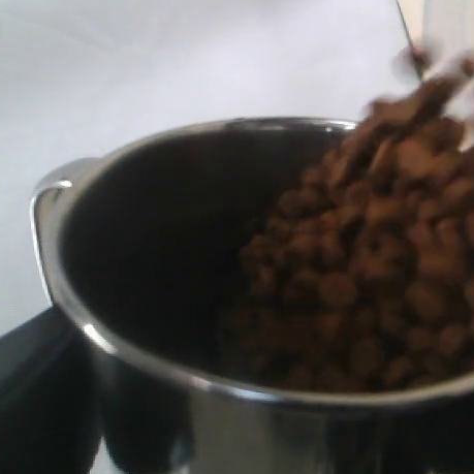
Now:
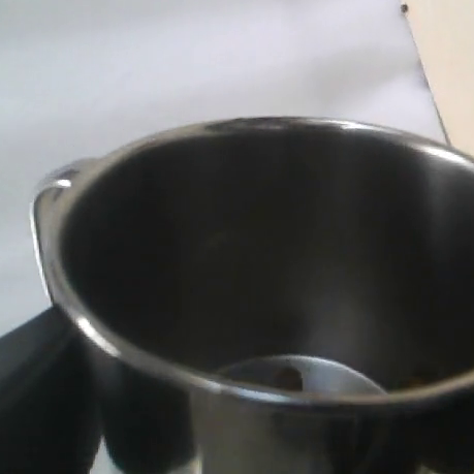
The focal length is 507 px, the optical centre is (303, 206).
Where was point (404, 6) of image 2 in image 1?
out of view
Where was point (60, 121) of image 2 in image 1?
out of view
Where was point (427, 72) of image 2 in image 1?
out of view
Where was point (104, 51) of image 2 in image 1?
out of view
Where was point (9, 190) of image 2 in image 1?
out of view
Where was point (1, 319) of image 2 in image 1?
out of view
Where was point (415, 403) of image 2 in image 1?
on the gripper
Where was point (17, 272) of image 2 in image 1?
out of view
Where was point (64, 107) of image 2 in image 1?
out of view
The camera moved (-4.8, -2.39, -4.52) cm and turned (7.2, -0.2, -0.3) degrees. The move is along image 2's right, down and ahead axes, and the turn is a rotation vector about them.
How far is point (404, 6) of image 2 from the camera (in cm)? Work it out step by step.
Same point in image 1: out of view, so can't triangulate
Estimated depth ~ 47.6 cm
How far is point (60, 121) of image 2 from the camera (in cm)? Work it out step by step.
Same point in image 1: out of view, so can't triangulate
Estimated depth ~ 35.9 cm
